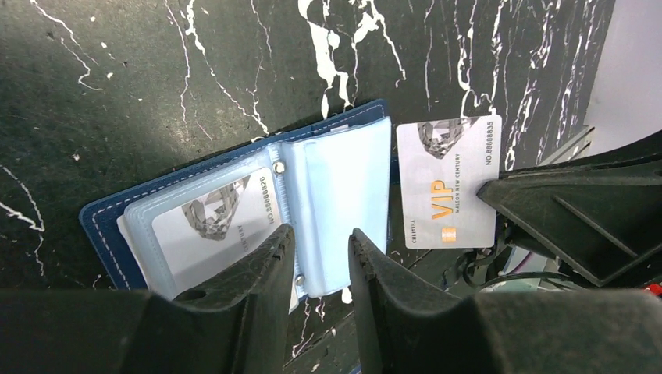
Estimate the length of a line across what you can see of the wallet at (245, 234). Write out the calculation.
Actual size ≈ 14.1 cm
Edges: (114, 283), (389, 182)
Size in the image = √((389 - 114)² + (283 - 182)²) = 293 px
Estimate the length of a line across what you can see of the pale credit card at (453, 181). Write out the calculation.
Actual size ≈ 4.7 cm
Edges: (401, 183), (486, 181)
Size in the image = √((486 - 401)² + (183 - 181)²) = 85 px
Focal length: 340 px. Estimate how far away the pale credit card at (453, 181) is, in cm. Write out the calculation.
Distance = focal length × actual size / size in the image = 340 × 4.7 / 85 = 18.8 cm
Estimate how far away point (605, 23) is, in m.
0.462
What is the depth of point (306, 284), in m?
0.191
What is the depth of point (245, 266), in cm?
9.5
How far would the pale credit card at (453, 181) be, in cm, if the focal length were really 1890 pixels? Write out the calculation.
Distance = focal length × actual size / size in the image = 1890 × 4.7 / 85 = 104.5 cm
